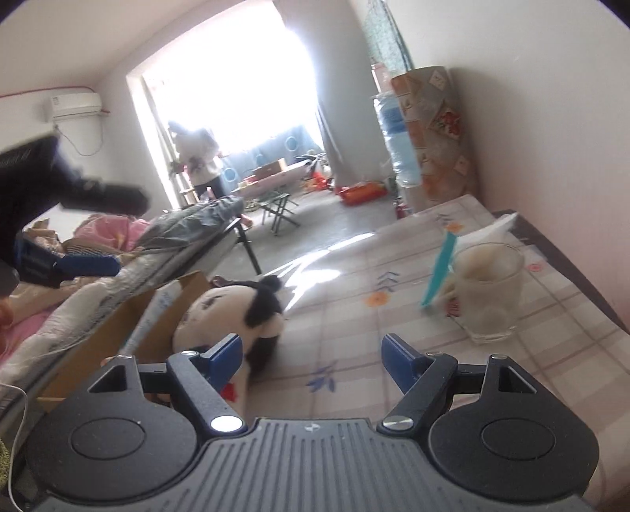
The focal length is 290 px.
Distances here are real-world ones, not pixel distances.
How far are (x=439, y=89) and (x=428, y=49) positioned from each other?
1.045 ft

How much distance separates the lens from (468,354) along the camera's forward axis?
251 mm

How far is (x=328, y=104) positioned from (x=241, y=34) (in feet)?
5.684

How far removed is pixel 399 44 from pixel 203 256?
1448mm

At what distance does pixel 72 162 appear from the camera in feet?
7.198

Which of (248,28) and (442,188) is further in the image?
(248,28)

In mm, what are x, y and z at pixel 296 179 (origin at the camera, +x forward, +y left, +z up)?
(2766, 179, 877)

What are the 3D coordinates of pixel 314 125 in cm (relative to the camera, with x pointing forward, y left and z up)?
(361.5, 0.4, 192.1)

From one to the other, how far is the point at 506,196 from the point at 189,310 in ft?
2.782

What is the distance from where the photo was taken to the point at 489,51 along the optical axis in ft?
1.530

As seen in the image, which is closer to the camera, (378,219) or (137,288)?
(137,288)

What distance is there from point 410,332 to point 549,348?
15.8cm

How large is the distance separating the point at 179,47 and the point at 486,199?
3494mm

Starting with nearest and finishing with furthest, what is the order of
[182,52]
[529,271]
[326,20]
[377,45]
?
1. [529,271]
2. [377,45]
3. [326,20]
4. [182,52]

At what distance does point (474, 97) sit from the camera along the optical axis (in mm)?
672

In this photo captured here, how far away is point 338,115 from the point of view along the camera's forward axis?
8.068 ft

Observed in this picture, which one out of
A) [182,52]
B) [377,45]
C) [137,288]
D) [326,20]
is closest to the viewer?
[137,288]

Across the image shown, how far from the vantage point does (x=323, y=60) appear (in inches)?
87.76

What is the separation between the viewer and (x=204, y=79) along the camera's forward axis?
3147 mm

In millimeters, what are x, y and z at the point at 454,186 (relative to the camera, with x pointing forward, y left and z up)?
(869, -460, 272)

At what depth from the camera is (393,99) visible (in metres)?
0.986

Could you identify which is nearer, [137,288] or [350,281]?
[350,281]

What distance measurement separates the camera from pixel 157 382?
0.257 feet
